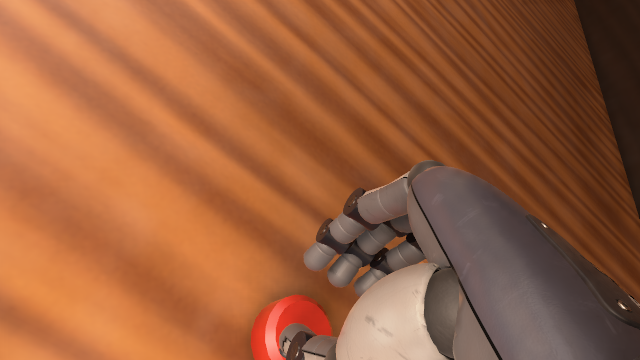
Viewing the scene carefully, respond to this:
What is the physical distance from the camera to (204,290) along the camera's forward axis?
8.04 inches

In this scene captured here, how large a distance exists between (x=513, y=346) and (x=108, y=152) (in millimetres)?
211

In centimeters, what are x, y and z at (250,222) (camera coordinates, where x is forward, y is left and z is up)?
(23.8, 4.5, -2.7)

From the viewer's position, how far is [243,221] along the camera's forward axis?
235 mm

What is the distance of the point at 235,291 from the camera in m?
0.214

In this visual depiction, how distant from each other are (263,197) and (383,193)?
11.6 centimetres

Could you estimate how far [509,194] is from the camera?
17.95 inches

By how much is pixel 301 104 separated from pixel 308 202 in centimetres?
9.0

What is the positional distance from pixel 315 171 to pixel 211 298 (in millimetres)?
124

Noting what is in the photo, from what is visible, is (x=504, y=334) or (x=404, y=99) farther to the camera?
(x=404, y=99)

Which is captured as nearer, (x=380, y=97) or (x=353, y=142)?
(x=353, y=142)

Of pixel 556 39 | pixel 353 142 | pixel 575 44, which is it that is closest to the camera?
pixel 353 142

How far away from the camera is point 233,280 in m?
0.216

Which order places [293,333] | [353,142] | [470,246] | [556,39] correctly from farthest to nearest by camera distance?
1. [556,39]
2. [353,142]
3. [293,333]
4. [470,246]

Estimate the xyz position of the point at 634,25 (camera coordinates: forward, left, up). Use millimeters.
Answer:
(1072, -911, 447)

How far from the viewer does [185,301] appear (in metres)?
0.197

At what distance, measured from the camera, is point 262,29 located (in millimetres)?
324

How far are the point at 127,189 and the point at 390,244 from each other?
0.644 ft

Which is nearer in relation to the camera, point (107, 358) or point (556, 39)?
point (107, 358)

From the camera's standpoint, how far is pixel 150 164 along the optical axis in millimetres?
217

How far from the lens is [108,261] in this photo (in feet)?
0.604

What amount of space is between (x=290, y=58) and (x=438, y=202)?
25.2 cm

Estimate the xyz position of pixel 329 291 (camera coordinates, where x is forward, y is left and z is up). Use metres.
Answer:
(0.250, -0.006, -0.075)
